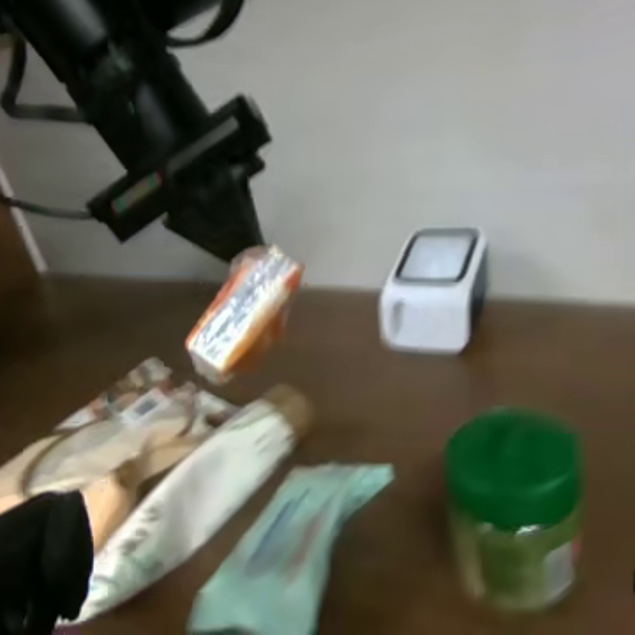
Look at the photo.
<question>For a person standing where the camera is and facing the same way, which hand, right or left, is nearer to the jar?</question>
<answer>Right</answer>
<question>If an outpainting tool extended the scene outward past the jar, away from the orange packet located at (242, 313), which border would grow, left or right?</question>
<answer>Right</answer>
